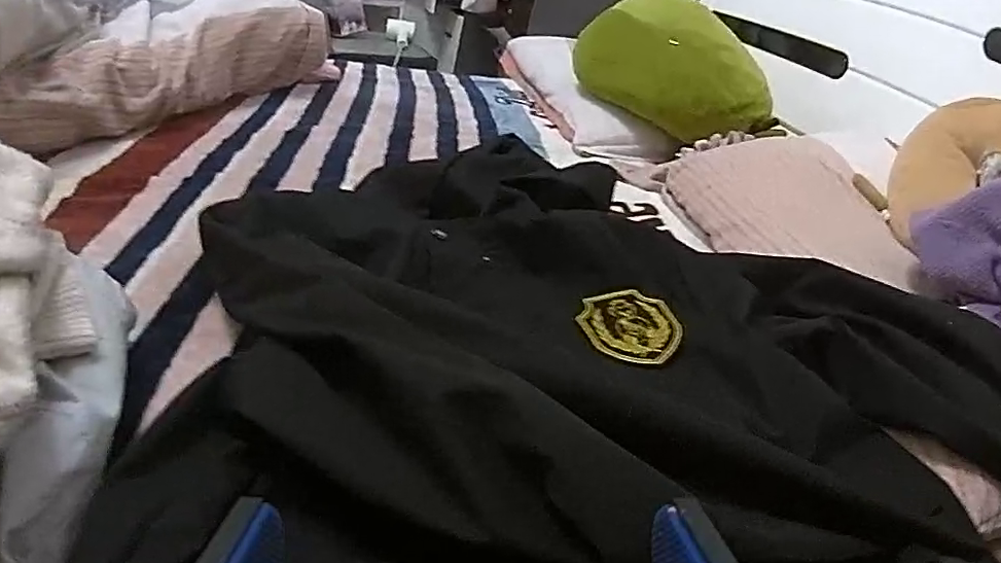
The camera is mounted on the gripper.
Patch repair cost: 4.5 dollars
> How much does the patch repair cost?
The patch repair costs 4.5 dollars.
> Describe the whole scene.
A black garment with a yellow badge lies across a bed with striped bedding. A green cushion, a pink pillow, an orange curved pillow and a purple fabric item are along the right side, near a white headboard. Pale bedding is bunched up on the left, and two blue-tipped gripper fingers show at the bottom edge.
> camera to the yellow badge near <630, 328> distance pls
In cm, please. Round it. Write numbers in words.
Forty-nine centimetres
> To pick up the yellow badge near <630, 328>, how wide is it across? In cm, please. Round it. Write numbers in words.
Nine centimetres
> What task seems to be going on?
Folding a black garment
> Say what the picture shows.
A black long-sleeved garment with a yellow shield-shaped badge is spread out on a bed, with pillows and other fabric around it.
